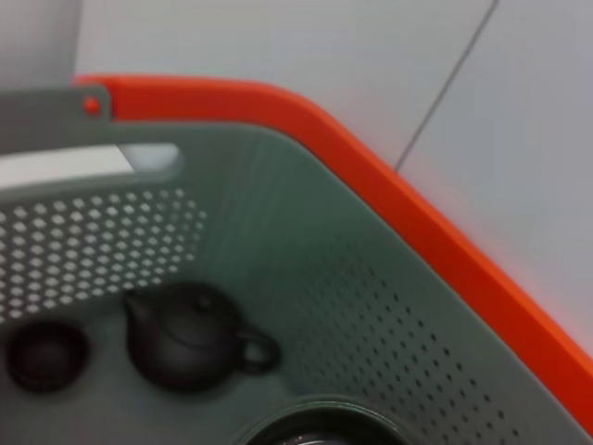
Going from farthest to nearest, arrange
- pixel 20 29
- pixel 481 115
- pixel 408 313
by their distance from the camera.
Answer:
1. pixel 20 29
2. pixel 408 313
3. pixel 481 115

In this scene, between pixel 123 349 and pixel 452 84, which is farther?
pixel 123 349

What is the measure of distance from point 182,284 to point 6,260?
0.371ft

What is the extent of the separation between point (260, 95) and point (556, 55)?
0.159 meters

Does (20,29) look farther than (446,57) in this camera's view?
Yes

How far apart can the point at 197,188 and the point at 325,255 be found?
3.61 inches

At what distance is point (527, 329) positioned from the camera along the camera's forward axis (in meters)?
0.265

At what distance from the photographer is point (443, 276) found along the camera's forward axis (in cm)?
29.1

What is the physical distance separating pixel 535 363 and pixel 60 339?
0.900 feet

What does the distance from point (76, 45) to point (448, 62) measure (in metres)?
0.465

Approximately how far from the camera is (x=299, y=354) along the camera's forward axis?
392mm

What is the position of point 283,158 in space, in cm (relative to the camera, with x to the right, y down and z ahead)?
(-1.2, -4.2, 34.6)

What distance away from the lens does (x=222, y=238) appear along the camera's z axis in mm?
396

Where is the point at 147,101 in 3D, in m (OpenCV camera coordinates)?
(-0.081, -0.065, 0.295)

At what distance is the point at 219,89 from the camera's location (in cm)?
31.7

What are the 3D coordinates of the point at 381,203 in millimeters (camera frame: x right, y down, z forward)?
(44, -12, 310)

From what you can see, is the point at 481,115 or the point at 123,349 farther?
the point at 123,349

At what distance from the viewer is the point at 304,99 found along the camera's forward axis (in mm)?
336

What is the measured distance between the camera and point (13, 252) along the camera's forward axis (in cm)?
31.3

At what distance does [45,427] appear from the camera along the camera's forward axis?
0.330 meters

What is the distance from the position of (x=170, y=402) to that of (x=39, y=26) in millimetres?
425

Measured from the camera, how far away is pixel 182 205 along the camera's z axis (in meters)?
0.361

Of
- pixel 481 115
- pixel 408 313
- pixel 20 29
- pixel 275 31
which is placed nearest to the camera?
pixel 481 115
